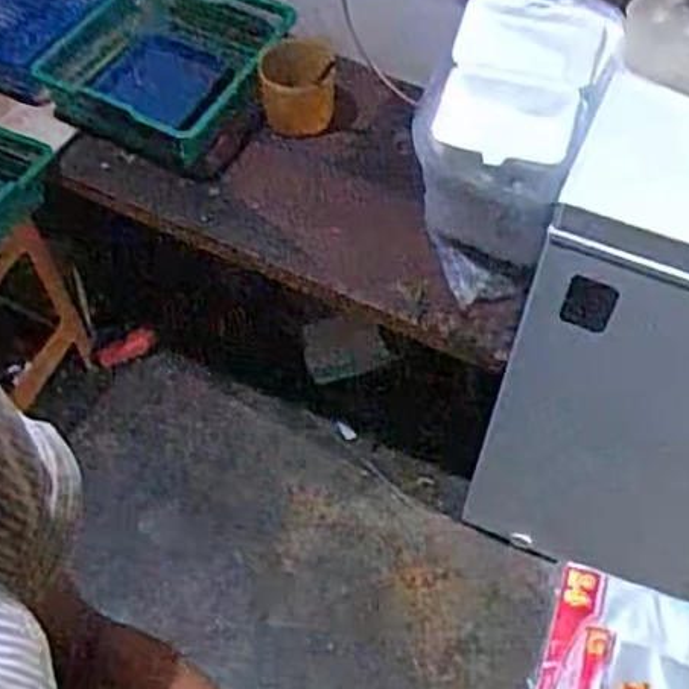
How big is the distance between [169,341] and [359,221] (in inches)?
21.41

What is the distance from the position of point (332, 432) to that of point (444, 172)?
742 mm

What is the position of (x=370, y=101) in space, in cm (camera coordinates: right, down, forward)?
(4.4, -41.3, 153.7)

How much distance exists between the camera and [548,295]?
1203mm

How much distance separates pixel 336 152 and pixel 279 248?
197 mm

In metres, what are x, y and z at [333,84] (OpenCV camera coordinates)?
(-0.018, -0.442, 1.539)

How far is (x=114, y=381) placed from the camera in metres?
1.870

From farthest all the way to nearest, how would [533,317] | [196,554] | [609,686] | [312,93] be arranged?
[196,554], [312,93], [533,317], [609,686]

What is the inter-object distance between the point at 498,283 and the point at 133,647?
3.443 feet

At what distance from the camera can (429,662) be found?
1597 millimetres

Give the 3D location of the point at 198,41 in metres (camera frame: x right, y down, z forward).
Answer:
(-0.272, -0.565, 1.692)

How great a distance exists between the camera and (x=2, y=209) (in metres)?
1.531

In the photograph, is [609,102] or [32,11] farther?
[32,11]

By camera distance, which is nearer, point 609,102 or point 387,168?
point 609,102

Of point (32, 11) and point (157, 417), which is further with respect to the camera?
point (157, 417)

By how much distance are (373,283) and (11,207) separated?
627 mm

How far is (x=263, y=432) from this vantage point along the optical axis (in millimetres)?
1848

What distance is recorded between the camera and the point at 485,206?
4.169 feet

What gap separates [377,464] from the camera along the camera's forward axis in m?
1.810

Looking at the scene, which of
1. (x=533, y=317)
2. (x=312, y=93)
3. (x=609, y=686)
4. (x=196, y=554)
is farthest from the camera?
(x=196, y=554)

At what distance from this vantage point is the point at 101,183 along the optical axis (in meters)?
1.574

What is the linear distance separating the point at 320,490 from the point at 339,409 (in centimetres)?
18.2

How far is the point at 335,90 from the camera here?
1.545 m
